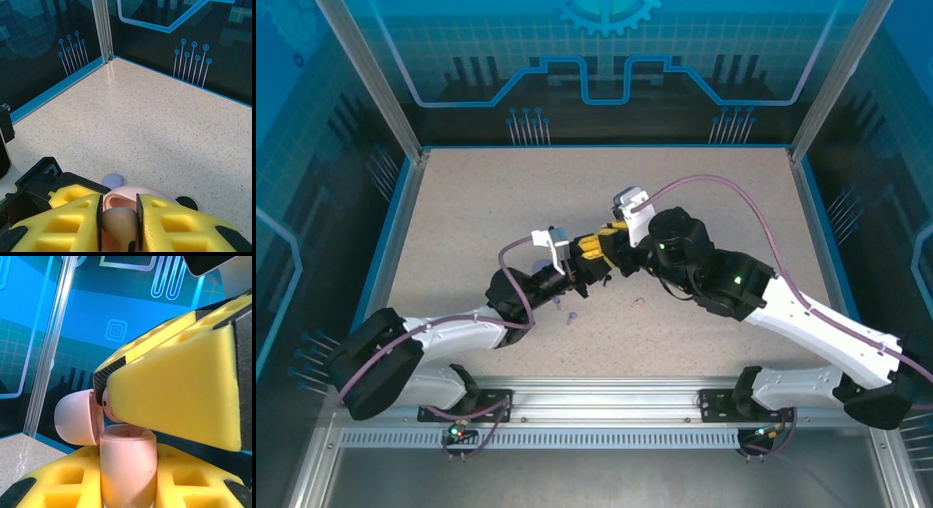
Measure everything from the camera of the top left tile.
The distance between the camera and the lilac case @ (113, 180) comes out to 0.458 m.
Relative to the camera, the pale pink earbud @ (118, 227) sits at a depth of 0.077 m.
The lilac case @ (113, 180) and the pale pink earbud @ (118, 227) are 0.391 m apart.
